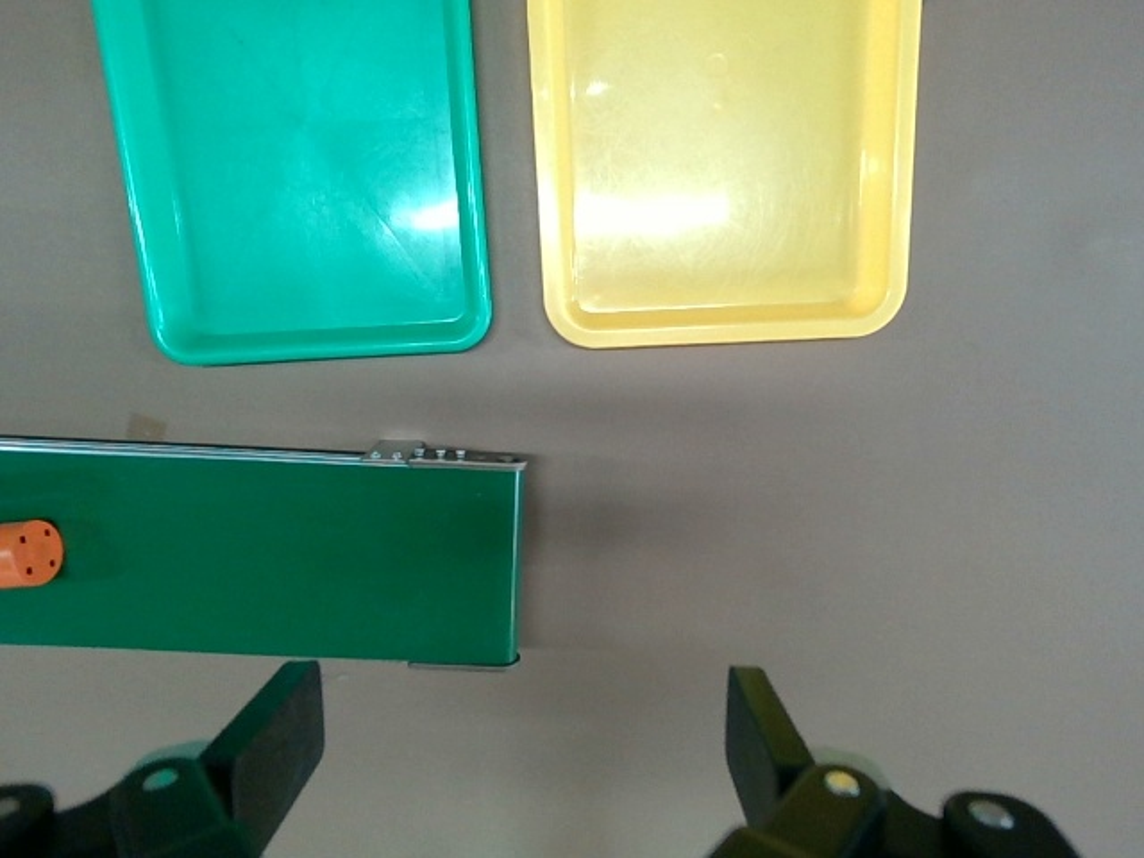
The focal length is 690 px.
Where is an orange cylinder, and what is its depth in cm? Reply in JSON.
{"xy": [29, 544], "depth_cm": 46.9}
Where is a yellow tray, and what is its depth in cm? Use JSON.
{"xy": [724, 142], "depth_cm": 50.3}
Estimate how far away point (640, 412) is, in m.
0.54
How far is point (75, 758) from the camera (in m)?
0.60
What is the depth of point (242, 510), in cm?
48.7
